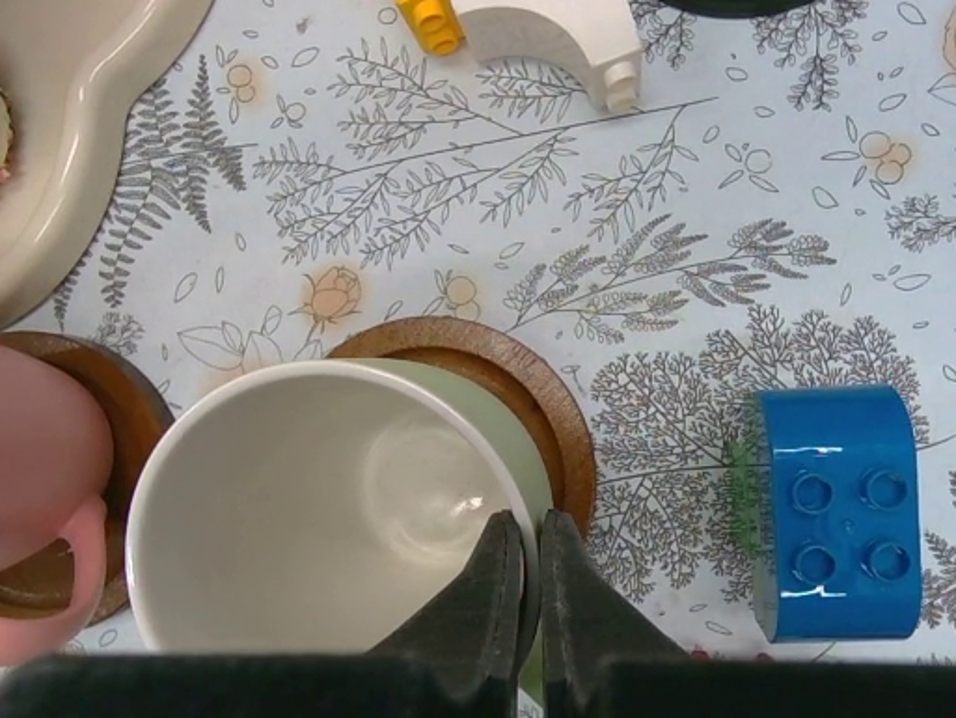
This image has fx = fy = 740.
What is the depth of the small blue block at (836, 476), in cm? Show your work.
True size ≈ 5.8 cm
Edges: (835, 389), (838, 638)
Apparent size = √((838 - 835)² + (638 - 389)²) = 249 px
Depth = focal length · true size / apparent size = 740 · 5.8 / 249 = 17.2 cm
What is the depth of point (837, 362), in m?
0.24
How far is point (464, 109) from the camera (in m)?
0.25
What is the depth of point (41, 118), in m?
0.25
